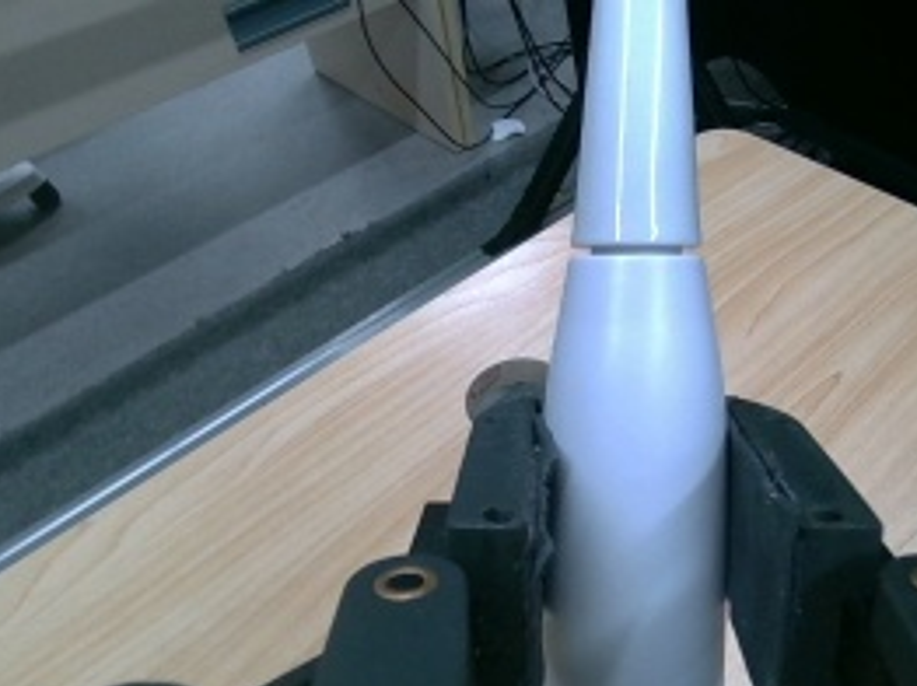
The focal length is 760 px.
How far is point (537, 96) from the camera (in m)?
1.637
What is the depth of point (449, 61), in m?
1.378
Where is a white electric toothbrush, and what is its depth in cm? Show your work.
Position in the image: (631, 642)
Edges: (547, 419), (722, 421)
Apparent size = √((722 − 547)² + (421 − 419)²) = 175 px
Actual size ≈ 2.2 cm
Depth = focal length × actual size ÷ apparent size = 760 × 2.2 ÷ 175 = 9.6 cm
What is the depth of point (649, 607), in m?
0.091
